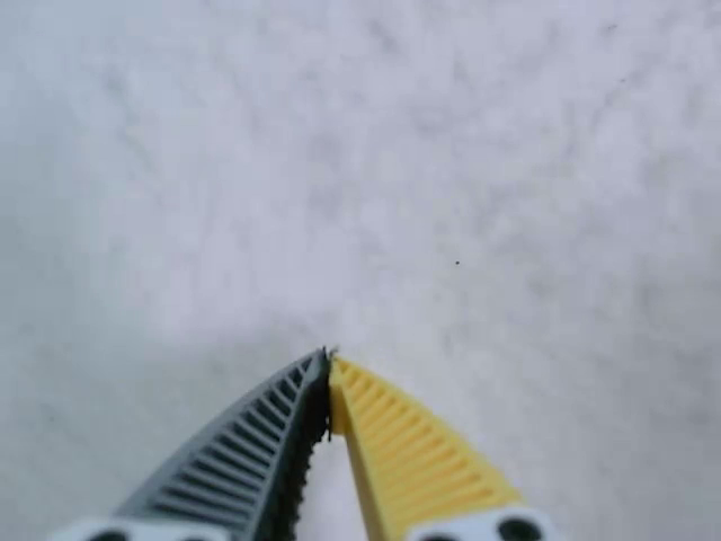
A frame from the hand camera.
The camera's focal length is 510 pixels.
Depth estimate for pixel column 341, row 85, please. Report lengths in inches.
6.3 inches.
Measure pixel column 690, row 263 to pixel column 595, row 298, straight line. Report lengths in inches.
1.2 inches.
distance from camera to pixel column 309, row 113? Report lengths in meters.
0.157 meters.
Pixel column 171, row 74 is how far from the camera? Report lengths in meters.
0.161 meters.
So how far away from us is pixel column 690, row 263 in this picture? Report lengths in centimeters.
14.6 centimeters.
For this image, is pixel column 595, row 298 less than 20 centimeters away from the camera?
Yep.
